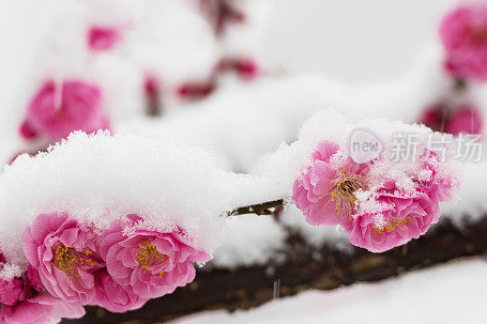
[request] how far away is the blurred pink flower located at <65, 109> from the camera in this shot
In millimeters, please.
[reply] 227 mm
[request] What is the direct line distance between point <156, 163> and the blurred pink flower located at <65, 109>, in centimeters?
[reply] 10.9 cm
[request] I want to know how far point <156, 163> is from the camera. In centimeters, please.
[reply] 12.4 cm
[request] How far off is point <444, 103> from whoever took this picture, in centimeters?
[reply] 26.2 cm
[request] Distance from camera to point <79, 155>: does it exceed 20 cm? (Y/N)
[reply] N
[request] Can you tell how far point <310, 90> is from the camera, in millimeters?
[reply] 255 mm
